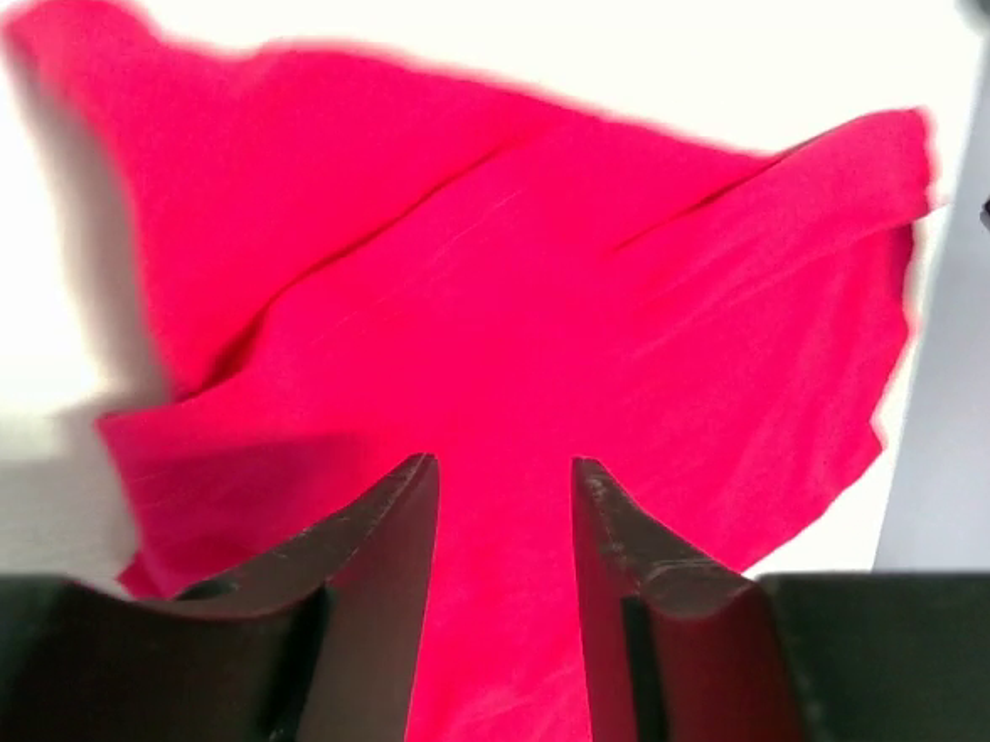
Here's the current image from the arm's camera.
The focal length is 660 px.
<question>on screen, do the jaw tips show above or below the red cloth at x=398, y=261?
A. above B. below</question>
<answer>B</answer>
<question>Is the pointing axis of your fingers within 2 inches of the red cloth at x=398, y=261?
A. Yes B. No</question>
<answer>A</answer>
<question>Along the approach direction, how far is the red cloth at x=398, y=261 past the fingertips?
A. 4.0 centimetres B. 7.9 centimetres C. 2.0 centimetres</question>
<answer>B</answer>
